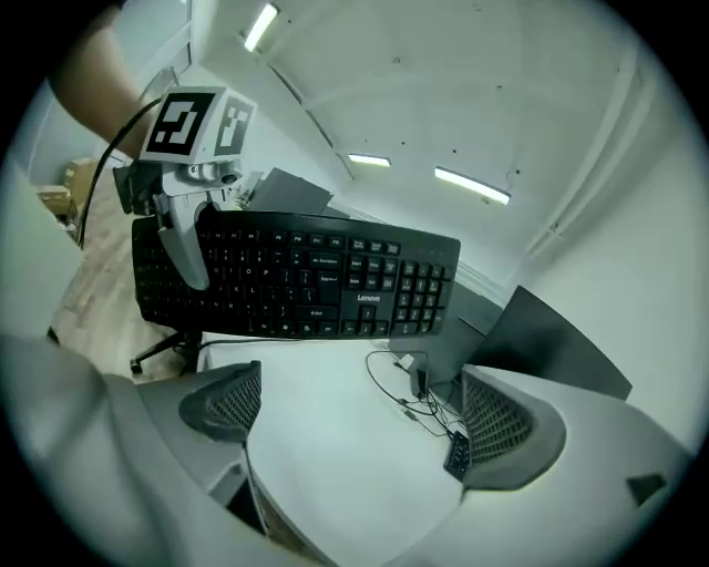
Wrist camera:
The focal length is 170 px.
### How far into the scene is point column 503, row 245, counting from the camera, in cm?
Its depth is about 241 cm.

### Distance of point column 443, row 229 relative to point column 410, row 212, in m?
I'd say 0.87 m.

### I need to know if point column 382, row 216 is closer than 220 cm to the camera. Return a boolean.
false

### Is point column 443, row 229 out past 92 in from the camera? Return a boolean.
true

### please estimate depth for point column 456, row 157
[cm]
It's about 217 cm away.

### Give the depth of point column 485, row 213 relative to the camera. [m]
It's 2.61 m away.

